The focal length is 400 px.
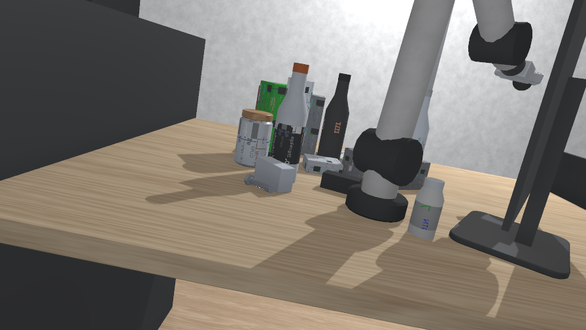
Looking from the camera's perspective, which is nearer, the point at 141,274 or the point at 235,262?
the point at 235,262

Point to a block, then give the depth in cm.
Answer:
(275, 173), 71.8 cm

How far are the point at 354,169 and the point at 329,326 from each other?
0.976m

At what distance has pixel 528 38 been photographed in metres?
0.778

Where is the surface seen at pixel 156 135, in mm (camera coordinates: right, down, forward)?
(-343, -75, 999)

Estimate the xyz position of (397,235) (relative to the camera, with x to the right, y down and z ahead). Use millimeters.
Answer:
(163, 109, 615)

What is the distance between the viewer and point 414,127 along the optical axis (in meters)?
0.662

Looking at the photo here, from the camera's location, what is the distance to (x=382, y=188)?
26.42 inches

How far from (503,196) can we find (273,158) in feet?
2.131

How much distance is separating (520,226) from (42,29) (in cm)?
79.1

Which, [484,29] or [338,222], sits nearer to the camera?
[338,222]

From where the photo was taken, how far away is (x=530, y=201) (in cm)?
63.9

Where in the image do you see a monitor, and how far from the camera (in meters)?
[545, 245], 0.668 meters

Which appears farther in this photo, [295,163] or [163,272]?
[295,163]

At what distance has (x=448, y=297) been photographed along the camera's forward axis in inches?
17.75

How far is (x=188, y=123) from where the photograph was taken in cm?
124.6

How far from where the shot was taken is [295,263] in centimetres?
46.4

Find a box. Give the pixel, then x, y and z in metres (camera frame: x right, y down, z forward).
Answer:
(338,181), at (0.090, 0.033, 0.787)

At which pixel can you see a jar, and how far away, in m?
(253, 137), 0.833 m

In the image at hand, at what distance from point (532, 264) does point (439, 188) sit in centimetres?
16.5

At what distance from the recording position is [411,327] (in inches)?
67.55
